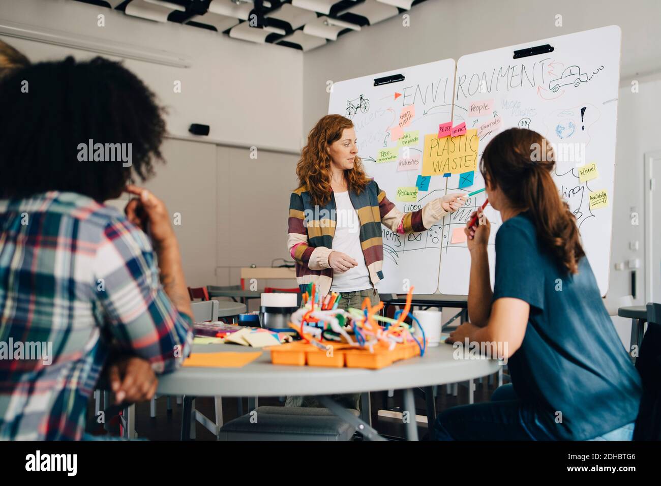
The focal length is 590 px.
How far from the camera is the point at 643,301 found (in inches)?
192

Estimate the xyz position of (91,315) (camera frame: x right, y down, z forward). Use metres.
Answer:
(-0.43, 0.13, 1.05)

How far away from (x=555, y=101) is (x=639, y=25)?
2.66 m

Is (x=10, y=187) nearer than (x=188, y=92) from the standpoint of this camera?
Yes

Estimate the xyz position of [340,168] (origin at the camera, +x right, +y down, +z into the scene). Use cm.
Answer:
(5, -37, 295)

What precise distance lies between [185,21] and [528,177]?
21.3 ft

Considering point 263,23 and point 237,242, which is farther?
point 237,242

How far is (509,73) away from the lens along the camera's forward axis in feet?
9.97

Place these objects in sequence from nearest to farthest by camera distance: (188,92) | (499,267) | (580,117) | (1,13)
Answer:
(499,267)
(580,117)
(1,13)
(188,92)

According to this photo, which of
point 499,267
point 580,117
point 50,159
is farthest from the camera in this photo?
point 580,117

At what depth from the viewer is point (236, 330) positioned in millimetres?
1750

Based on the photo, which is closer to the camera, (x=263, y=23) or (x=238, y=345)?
(x=238, y=345)

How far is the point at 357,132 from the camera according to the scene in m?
3.54

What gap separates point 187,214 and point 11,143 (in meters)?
6.26

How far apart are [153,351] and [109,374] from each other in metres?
0.11

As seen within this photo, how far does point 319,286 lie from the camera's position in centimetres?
278

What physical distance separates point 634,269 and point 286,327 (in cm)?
409

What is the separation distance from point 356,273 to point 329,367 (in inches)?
64.2

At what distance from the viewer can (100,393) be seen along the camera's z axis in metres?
2.86

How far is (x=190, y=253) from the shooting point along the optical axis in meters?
7.25

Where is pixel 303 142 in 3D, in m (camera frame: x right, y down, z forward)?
(-0.38, -1.41, 8.26)

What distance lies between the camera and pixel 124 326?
105 cm

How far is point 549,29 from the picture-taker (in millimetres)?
5414
